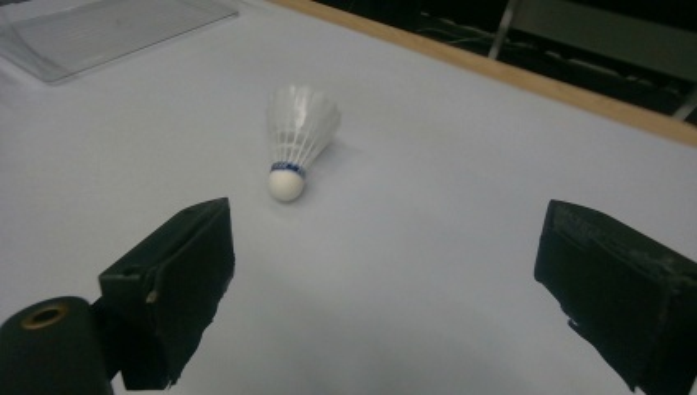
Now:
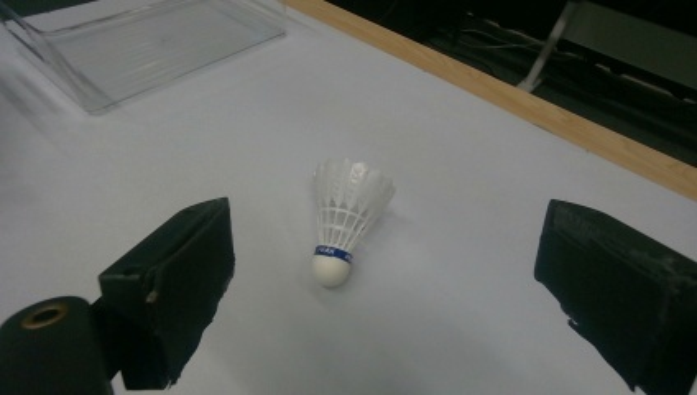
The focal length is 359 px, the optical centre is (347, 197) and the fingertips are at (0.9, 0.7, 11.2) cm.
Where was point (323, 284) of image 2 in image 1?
[280, 199]
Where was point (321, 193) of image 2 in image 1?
[272, 119]
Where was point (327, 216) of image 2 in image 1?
[279, 137]
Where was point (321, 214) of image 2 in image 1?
[273, 138]
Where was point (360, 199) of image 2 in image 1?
[308, 119]
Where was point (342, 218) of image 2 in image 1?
[292, 136]
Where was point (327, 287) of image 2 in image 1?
[285, 201]
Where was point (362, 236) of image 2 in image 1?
[314, 155]
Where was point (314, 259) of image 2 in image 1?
[270, 176]
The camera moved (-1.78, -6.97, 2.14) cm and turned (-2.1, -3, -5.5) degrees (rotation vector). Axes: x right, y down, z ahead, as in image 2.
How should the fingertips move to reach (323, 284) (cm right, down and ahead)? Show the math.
Match in image 1: (280, 199)
Lens distortion: small
Without the rotation = (280, 199) rotated by (2.1, 3, 5.5) degrees = (300, 180)
Parallax in y = 180 - 284 = -104 px
Pixels from centre = 180 - 197 = -17 px
Depth = (focal length * move down - pixels from centre * move ahead) / parallax = (359 * (-6.97) - (-17) * 2.14) / (-104) = (-2502.23 - (-36.38)) / (-104) = -2465.85 / (-104) = 23.7 cm
Right of the camera = (x - centre x) * depth / focal length = (323 - 347) * 23.7 / 359 = -1.6 cm
Down from the camera = (y - centre y) * depth / focal length = (284 - 197) * 23.7 / 359 = 5.7 cm
From the fingertips = (right, down, depth) - fingertips = (-1.6, 5.7, 23.7) - (0.9, 0.7, 11.2) = (-2.5, 5.0, 12.5) cm
Is that point where the fingertips would close? no
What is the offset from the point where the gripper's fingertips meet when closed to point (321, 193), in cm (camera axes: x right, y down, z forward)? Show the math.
Match in image 1: (272, 119)
Lens distortion: small
Without the rotation = (272, 119) rotated by (2.1, 3, 5.5) degrees = (299, 100)
Parallax in y = 100 - 193 = -93 px
Pixels from centre = 100 - 197 = -97 px
Depth = (focal length * move down - pixels from centre * move ahead) / parallax = (359 * (-6.97) - (-97) * 2.14) / (-93) = (-2502.23 - (-207.58)) / (-93) = -2294.65 / (-93) = 24.7 cm
Right of the camera = (x - centre x) * depth / focal length = (321 - 347) * 24.7 / 359 = -1.8 cm
Down from the camera = (y - centre y) * depth / focal length = (193 - 197) * 24.7 / 359 = -0.3 cm
From the fingertips = (right, down, depth) - fingertips = (-1.8, -0.3, 24.7) - (0.9, 0.7, 11.2) = (-2.7, -1.0, 13.5) cm
Is that point where the fingertips would close? no
